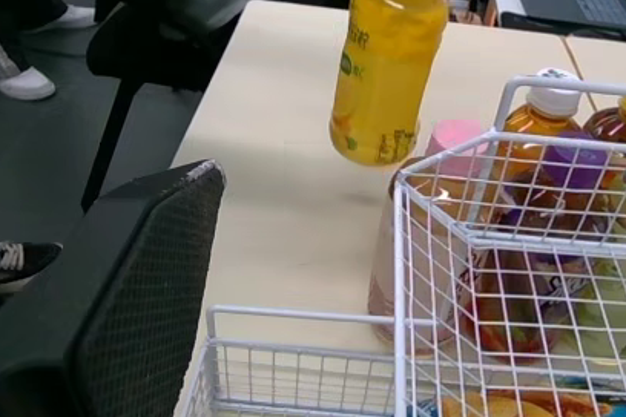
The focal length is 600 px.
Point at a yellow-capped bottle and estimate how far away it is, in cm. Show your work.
Location: (398, 20)
Endpoints: (341, 63), (429, 78)
Size in pixels = sqrt((429 - 341)**2 + (78 - 63)**2) = 89 px
Real size ~ 5.9 cm
Depth = focal length * real size / size in pixels = 600 * 5.9 / 89 = 39.8 cm
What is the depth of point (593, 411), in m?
0.279
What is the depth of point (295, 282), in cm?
42.4
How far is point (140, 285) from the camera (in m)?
0.068
